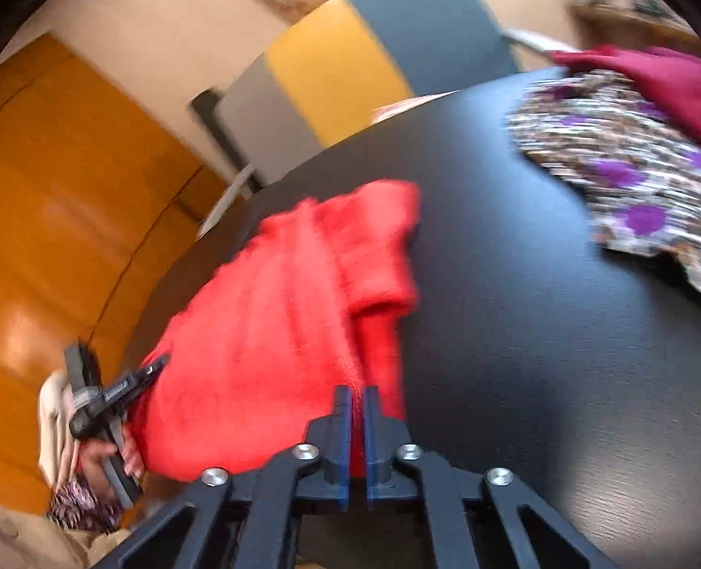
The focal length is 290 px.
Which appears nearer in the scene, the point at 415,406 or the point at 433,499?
the point at 433,499

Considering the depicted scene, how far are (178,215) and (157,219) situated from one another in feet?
0.432

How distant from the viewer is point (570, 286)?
0.136 m

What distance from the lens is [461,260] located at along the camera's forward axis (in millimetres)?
196

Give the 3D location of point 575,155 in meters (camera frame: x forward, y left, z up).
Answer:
(0.163, -0.174, 0.108)

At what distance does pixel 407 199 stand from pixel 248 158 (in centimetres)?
112.9

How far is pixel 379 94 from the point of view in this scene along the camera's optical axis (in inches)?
32.09

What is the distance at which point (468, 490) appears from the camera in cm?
6.1

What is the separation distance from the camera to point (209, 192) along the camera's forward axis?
1523 millimetres

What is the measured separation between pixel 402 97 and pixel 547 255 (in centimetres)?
87.7

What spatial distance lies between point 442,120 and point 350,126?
69.4cm

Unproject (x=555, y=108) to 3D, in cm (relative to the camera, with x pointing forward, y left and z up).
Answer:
(19.6, -19.8, 18.1)

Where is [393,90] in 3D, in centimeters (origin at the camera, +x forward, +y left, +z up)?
(79.1, -13.4, 63.4)

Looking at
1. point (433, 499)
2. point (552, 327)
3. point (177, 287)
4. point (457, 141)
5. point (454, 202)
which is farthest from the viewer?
point (177, 287)

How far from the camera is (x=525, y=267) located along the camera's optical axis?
16.2cm

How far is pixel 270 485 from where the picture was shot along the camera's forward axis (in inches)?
2.33

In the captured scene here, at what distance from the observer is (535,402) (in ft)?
0.383

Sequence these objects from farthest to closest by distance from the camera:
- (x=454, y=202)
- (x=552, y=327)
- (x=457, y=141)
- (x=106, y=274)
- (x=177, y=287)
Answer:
(x=106, y=274) > (x=177, y=287) > (x=457, y=141) > (x=454, y=202) > (x=552, y=327)

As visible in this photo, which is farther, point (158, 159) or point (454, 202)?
point (158, 159)

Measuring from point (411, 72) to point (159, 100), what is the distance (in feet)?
4.501

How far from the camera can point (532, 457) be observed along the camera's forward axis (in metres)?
0.101

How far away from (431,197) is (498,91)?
247 millimetres

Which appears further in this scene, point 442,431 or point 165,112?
point 165,112
